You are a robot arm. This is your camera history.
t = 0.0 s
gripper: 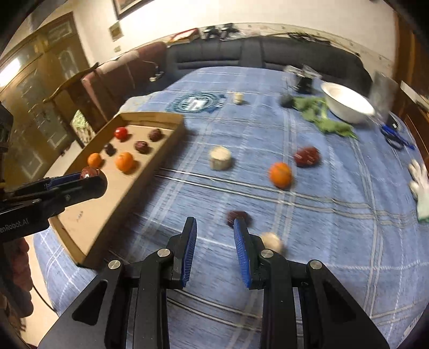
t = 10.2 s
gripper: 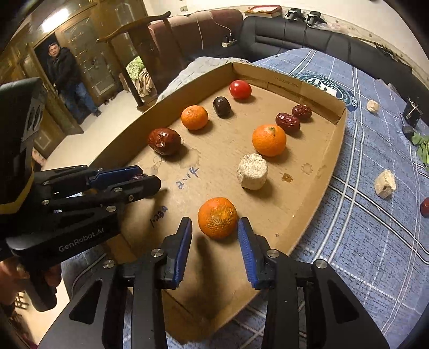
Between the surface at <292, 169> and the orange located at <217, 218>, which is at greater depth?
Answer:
the surface at <292, 169>
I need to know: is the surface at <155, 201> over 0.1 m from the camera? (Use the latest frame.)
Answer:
yes
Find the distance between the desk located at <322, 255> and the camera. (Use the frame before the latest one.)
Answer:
approximately 0.143 m
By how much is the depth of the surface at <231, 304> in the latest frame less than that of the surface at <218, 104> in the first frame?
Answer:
0.273 m
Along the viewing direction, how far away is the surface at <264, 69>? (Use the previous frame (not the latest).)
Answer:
approximately 0.496 m
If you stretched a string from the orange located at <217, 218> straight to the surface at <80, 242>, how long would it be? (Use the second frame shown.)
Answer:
approximately 0.090 m
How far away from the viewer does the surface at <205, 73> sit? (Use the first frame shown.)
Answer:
approximately 0.522 m
